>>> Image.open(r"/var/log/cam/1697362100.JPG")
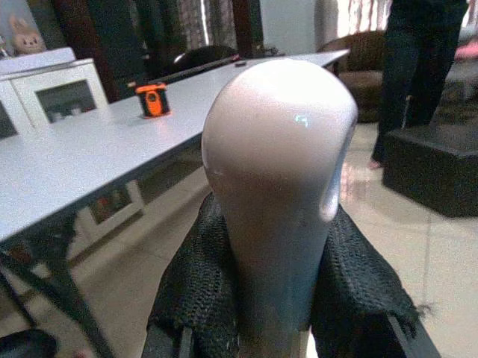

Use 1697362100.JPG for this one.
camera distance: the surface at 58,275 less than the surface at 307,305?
no
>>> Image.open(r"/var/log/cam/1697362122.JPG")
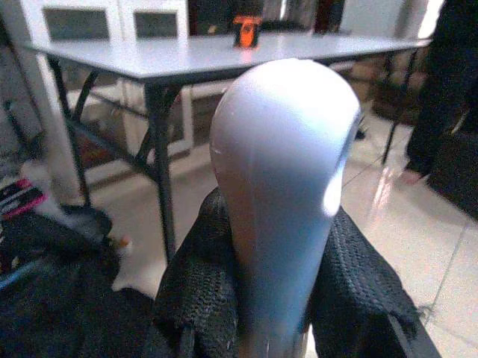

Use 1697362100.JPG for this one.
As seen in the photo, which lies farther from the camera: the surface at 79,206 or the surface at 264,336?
the surface at 79,206
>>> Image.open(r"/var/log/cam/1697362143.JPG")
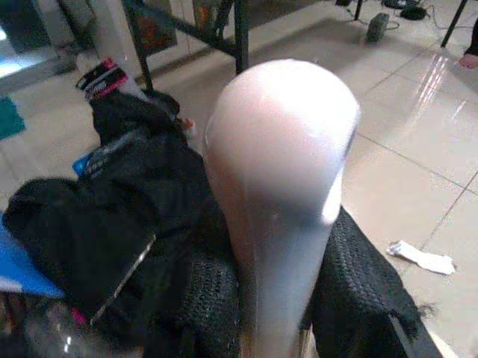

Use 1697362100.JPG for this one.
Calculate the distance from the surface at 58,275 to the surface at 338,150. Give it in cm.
53.9 cm
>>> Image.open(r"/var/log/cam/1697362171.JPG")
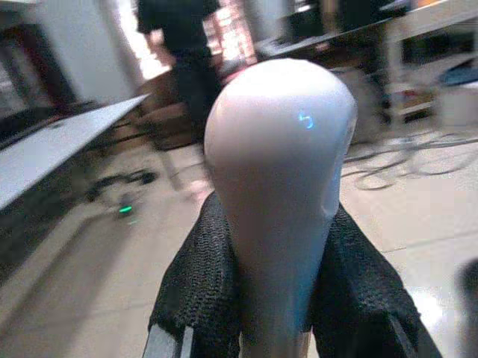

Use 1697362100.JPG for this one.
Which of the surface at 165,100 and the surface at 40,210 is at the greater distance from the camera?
the surface at 165,100
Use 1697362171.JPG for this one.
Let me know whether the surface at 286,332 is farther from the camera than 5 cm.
yes
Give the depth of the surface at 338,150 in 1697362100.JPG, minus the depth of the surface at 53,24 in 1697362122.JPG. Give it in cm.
-98.7 cm
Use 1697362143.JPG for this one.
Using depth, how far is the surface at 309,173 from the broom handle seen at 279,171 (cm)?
0.5 cm
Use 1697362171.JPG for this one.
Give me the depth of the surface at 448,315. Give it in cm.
87.2 cm
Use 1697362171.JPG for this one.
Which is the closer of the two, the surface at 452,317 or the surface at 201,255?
the surface at 201,255
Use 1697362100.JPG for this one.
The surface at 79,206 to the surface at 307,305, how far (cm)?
44.8 cm
